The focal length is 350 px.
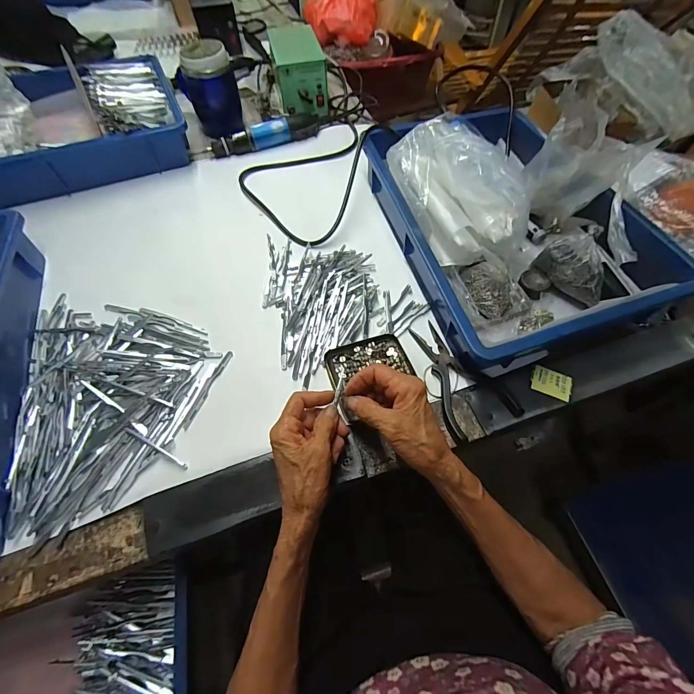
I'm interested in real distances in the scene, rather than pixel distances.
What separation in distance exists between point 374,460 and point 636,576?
0.956 m

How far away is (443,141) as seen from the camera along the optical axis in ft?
1.469

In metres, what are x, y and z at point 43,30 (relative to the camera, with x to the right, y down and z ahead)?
(-0.691, -0.722, 0.789)

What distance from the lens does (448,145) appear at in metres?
0.448

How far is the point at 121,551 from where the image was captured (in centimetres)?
32.8

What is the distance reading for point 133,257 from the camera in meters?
0.514

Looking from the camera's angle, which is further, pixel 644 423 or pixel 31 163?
pixel 644 423

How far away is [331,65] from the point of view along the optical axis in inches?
32.26

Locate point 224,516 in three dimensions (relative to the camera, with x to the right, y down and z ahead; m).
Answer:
(-0.117, 0.162, 0.330)

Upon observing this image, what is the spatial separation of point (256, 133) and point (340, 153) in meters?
0.161

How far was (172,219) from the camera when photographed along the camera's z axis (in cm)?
56.1

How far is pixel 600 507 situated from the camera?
93.6 centimetres

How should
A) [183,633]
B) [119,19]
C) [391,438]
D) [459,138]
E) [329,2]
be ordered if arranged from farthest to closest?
[119,19] → [329,2] → [459,138] → [183,633] → [391,438]

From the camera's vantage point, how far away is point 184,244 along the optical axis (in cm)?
52.8

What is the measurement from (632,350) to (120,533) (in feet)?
2.042

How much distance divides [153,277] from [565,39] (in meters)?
1.430

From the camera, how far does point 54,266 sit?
0.510 meters

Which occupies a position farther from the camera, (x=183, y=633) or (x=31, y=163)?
(x=31, y=163)

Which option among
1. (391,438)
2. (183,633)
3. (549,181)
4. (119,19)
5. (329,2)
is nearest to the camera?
(391,438)

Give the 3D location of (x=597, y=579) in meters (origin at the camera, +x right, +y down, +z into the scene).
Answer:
(0.599, 0.557, 0.828)

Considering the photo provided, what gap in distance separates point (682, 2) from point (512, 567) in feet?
5.658

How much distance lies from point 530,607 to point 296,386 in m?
0.308

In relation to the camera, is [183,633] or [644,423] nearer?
[183,633]
